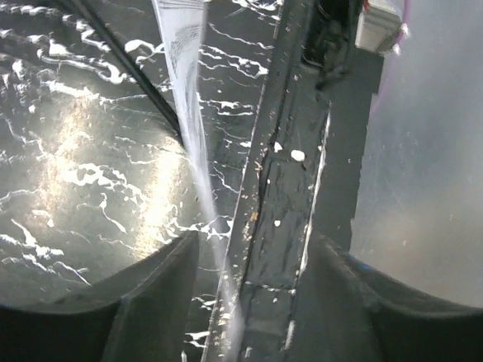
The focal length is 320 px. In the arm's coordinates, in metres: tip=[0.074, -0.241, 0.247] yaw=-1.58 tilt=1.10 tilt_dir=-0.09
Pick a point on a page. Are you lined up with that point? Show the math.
Page: pixel (194, 140)
Spot straight below the gripper: (223, 258)
Error right in the picture ≈ -0.039 m
Error up in the picture ≈ 0.139 m
Picture right, in the arm's axes = (cos(yaw), sin(yaw)) = (cos(-1.58), sin(-1.58)) = (-0.009, -1.000)
Picture up, in the arm's axes = (-sin(yaw), cos(yaw)) = (1.000, -0.009)
Move = error right * picture right + error up * picture up = -0.039 * (-0.009, -1.000) + 0.139 * (1.000, -0.009) = (0.139, 0.038) m
Goal = tip + move = (0.074, -0.241) + (0.139, 0.038) = (0.213, -0.203) m
Distance to move = sqrt(0.139^2 + 0.038^2) = 0.144 m
Lined up (within 0.02 m)? 0.144 >= 0.02, so no
